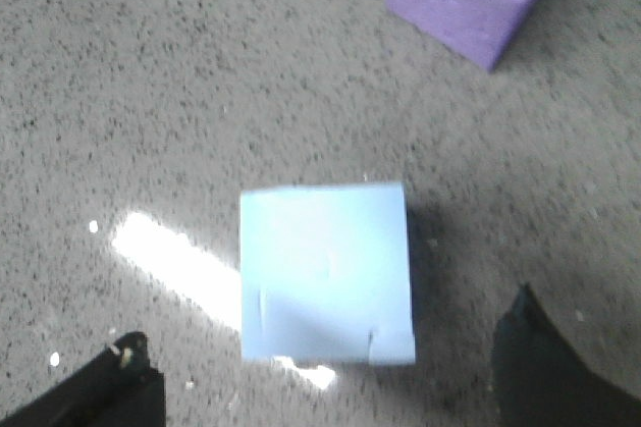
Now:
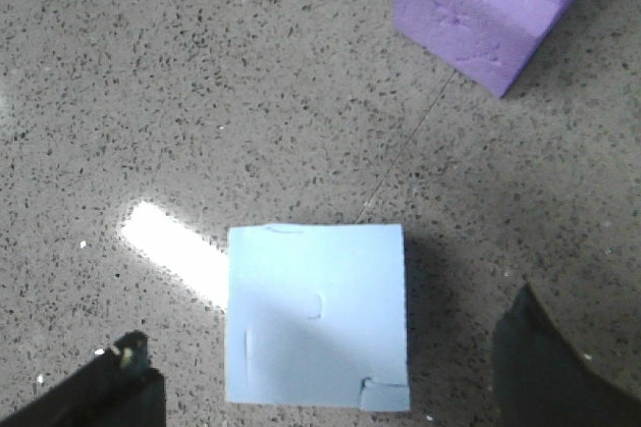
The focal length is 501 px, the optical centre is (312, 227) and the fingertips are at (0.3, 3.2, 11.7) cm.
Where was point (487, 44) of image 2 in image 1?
[475, 16]
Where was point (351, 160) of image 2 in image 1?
[350, 136]
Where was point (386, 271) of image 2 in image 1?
[389, 228]
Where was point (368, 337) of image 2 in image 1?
[375, 291]
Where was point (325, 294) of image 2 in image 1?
[333, 252]
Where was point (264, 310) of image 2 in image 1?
[276, 269]
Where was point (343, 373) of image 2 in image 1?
[352, 325]
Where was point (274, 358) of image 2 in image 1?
[287, 314]
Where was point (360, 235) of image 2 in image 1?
[364, 195]
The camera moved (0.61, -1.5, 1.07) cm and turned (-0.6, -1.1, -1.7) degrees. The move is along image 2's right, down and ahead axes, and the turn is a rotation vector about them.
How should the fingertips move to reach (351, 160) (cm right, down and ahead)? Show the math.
Same point in image 1: (350, 136)
Lens distortion: small
With the camera's turn undone = (350, 136) rotated by (0.6, 1.1, 1.7) degrees = (363, 132)
Disparity in y = 132 - 160 = -28 px
Pixels from centre = 132 - 227 = -95 px
Depth = (focal length * move down - pixels from centre * move ahead) / disparity = (501 * (-1.5) - (-95) * 1.07) / (-28) = (-751.5 - (-101.65)) / (-28) = -649.85 / (-28) = 23.2 cm
Right of the camera = (x - centre x) * depth / focal length = (351 - 312) * 23.2 / 501 = 1.8 cm
Down from the camera = (y - centre y) * depth / focal length = (160 - 227) * 23.2 / 501 = -3.1 cm
From the fingertips = (right, down, depth) - fingertips = (1.8, -3.1, 23.2) - (0.3, 3.2, 11.7) = (1.5, -6.3, 11.5) cm
Between the fingers? no
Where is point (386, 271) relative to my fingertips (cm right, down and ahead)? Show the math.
Same point in image 1: (389, 228)
Lens distortion: small
With the camera's turn undone = (389, 228) rotated by (0.6, 1.1, 1.7) degrees = (399, 225)
Disparity in y = 225 - 271 = -46 px
Pixels from centre = 225 - 227 = -2 px
Depth = (focal length * move down - pixels from centre * move ahead) / disparity = (501 * (-1.5) - (-2) * 1.07) / (-46) = (-751.5 - (-2.14)) / (-46) = -749.36 / (-46) = 16.3 cm
Right of the camera = (x - centre x) * depth / focal length = (386 - 312) * 16.3 / 501 = 2.4 cm
Down from the camera = (y - centre y) * depth / focal length = (271 - 227) * 16.3 / 501 = 1.4 cm
From the fingertips = (right, down, depth) - fingertips = (2.4, 1.4, 16.3) - (0.3, 3.2, 11.7) = (2.1, -1.8, 4.6) cm
Between the fingers? no
